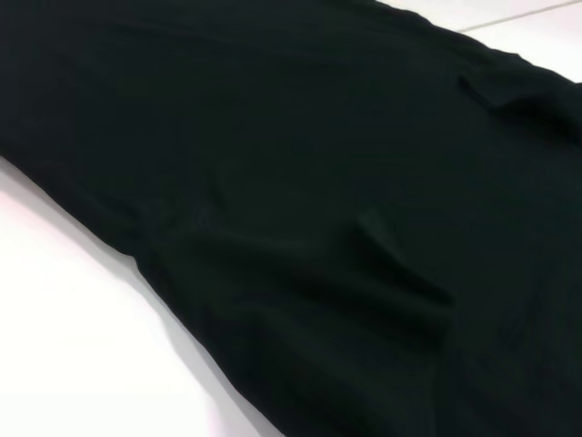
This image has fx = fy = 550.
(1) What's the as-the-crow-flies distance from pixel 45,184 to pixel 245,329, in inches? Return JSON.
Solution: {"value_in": 6.8}
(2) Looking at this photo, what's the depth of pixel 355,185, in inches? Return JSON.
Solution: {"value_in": 14.9}
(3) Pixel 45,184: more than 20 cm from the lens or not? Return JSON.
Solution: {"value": true}
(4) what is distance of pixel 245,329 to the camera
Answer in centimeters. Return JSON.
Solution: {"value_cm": 27.8}
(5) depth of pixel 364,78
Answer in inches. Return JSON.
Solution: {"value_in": 20.3}
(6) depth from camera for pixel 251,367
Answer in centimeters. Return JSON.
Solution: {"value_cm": 26.7}
